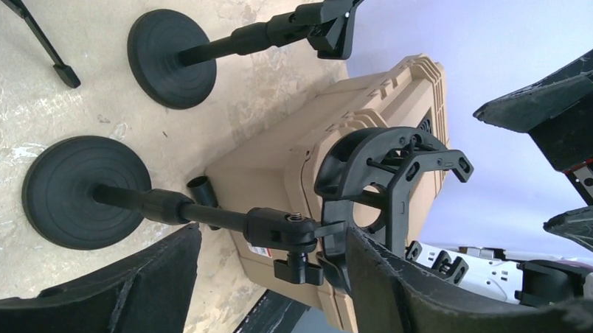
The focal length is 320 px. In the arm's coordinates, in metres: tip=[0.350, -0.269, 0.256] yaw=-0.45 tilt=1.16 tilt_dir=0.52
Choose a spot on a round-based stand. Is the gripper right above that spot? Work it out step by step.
Round-based stand: pixel (84, 162)
Spot straight below the gripper: (80, 206)
Gap right in the image ≈ 0.003 m
Gap up in the image ≈ 0.040 m
Image right, in the arm's axes = (cos(yaw), sin(yaw)) = (cos(-0.45), sin(-0.45)) = (0.900, -0.435)
Image up, in the arm's axes = (-sin(yaw), cos(yaw)) = (0.435, 0.900)
Move = gap right × image right + gap up × image up = 0.003 × (0.900, -0.435) + 0.040 × (0.435, 0.900) = (0.020, 0.035) m
Goal = tip + move = (0.350, -0.269) + (0.020, 0.035) = (0.370, -0.234) m
Distance to move = √(0.020² + 0.035²) = 0.040 m
Lined up (within 0.02 m)? 0.040 ≥ 0.02, so no
